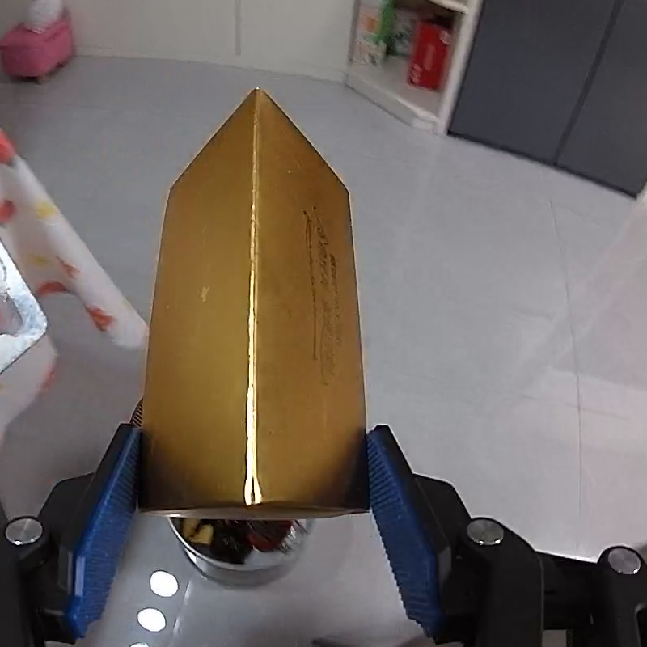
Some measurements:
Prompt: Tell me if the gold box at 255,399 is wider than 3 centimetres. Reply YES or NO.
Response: YES.

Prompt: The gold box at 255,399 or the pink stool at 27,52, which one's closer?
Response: The gold box.

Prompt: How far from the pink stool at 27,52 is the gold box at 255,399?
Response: About 212.6 centimetres.

